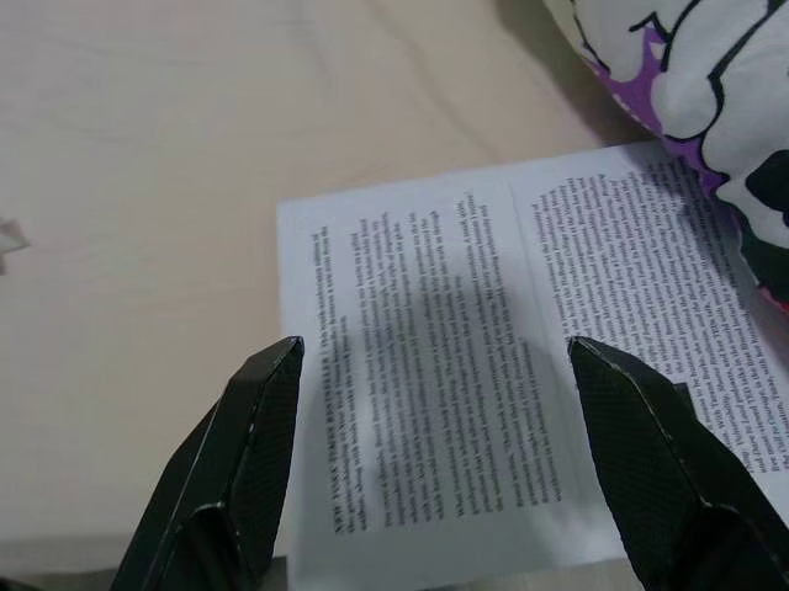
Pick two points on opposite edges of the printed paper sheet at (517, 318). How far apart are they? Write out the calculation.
Actual span ≈ 13.6 cm
Opposite edges: (494, 168), (555, 567)
Span in pixels = √((555 − 494)² + (567 − 168)²) = 404 px
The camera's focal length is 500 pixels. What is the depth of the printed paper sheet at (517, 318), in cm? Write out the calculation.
Distance = focal length × actual span / span in pixels = 500 × 13.6 / 404 = 16.8 cm
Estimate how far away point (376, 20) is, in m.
0.23
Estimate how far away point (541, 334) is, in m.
0.17
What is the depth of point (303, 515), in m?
0.16
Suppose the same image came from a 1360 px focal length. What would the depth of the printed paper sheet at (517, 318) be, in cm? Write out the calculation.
Distance = focal length × actual span / span in pixels = 1360 × 13.6 / 404 = 45.8 cm
